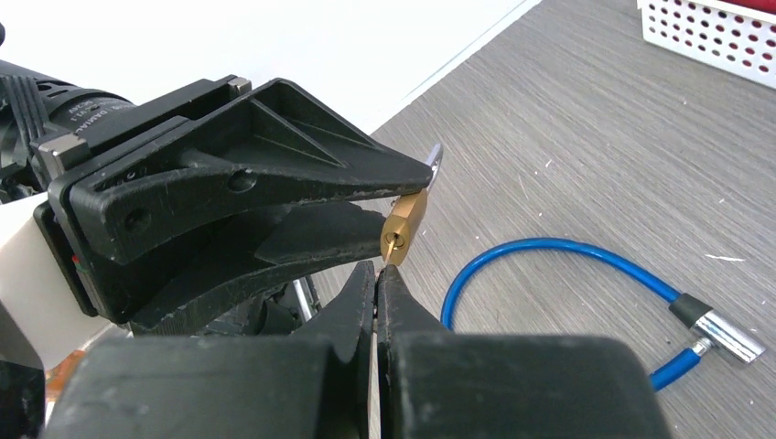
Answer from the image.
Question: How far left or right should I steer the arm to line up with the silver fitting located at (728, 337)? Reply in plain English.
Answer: The horizontal offset in the image from the tool tip to the silver fitting located at (728, 337) is 260 mm to the right.

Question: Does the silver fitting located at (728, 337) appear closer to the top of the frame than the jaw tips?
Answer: No.

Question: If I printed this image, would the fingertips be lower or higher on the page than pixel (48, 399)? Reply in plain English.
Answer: The fingertips are higher in the image.

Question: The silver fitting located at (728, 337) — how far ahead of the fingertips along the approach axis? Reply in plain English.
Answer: For the fingertips to be even with the silver fitting located at (728, 337), the arm must advance 39 mm.

